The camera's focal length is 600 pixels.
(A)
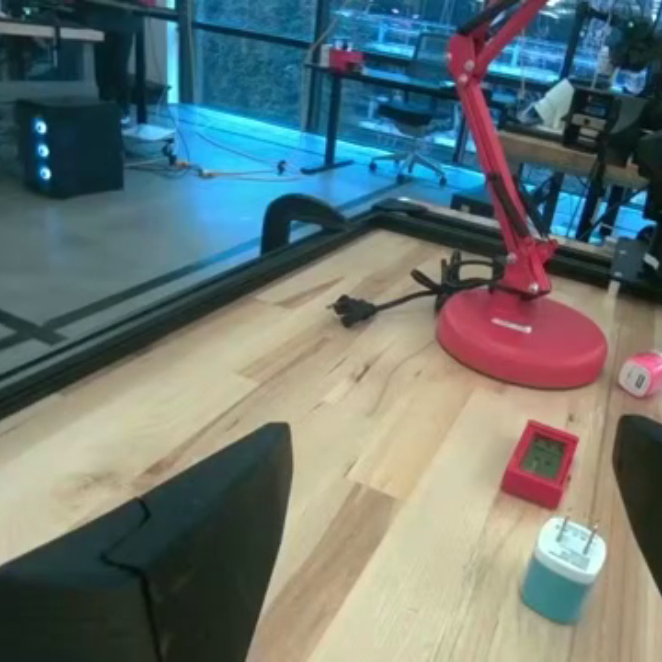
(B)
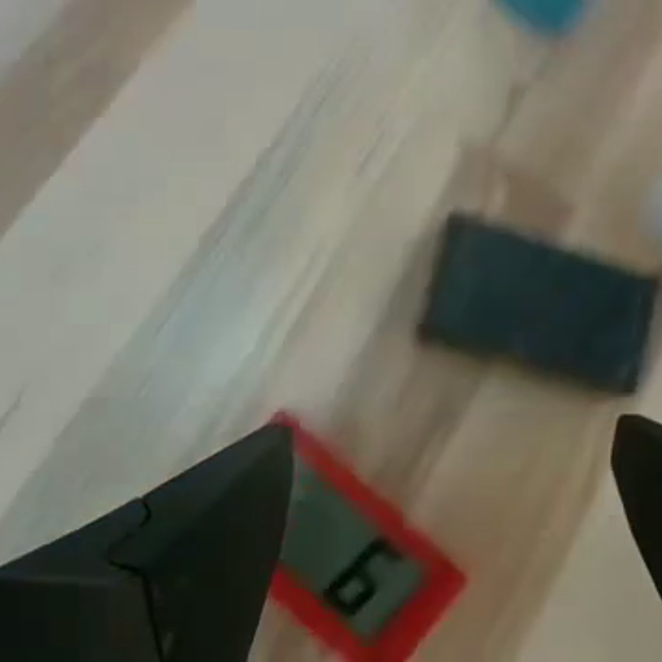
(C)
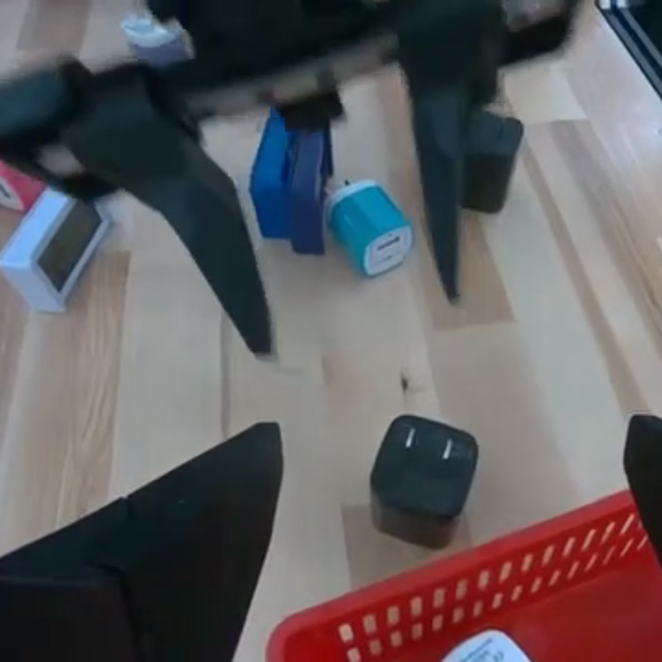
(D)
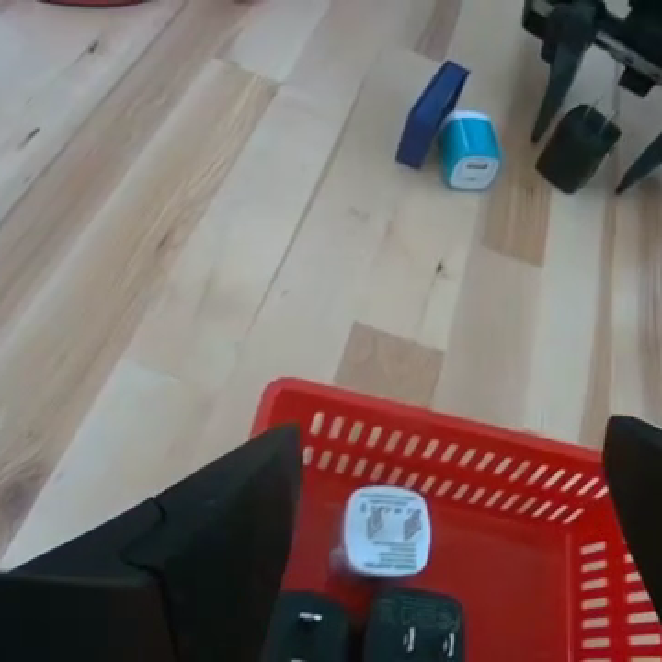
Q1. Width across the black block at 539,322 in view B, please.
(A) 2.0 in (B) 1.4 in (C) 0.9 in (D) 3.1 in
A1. B

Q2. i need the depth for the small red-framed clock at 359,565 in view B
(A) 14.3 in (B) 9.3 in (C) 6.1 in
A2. C

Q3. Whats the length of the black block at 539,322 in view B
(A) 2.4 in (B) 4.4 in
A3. A

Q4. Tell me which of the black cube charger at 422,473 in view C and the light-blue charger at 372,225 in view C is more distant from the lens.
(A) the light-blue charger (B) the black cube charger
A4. A

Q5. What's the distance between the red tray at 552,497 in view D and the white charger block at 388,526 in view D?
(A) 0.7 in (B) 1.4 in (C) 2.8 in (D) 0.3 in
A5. C

